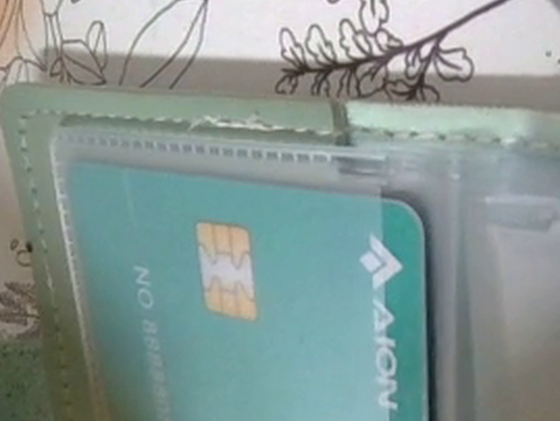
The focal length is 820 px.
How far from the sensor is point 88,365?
121 mm

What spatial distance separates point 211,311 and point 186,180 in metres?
0.016

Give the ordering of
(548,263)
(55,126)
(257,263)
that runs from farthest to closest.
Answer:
(55,126) → (257,263) → (548,263)

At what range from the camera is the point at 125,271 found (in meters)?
0.109

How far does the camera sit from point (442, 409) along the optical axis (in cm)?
8.0

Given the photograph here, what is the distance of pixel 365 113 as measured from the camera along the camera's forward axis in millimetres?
82

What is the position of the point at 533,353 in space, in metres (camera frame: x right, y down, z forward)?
(0.023, 0.013, 0.072)

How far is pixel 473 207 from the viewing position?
74 millimetres

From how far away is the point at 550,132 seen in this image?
6.9 centimetres

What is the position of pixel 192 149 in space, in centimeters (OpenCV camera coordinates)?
(-0.9, -0.7, 9.6)

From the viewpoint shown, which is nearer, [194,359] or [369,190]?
[369,190]

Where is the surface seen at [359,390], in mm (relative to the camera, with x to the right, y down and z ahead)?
(8, 19, 85)

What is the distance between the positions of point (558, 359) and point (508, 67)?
0.088ft

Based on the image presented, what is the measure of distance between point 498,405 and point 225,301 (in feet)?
0.117

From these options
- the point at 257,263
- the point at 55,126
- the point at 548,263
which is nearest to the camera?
the point at 548,263

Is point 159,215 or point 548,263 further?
point 159,215

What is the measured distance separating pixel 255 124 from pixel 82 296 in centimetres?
4.1

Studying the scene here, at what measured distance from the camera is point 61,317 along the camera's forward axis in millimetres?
123

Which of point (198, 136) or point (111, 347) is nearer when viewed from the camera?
point (198, 136)

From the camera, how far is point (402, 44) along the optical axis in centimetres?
8.2

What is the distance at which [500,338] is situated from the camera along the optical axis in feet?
0.243

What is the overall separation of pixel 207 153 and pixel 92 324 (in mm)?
36
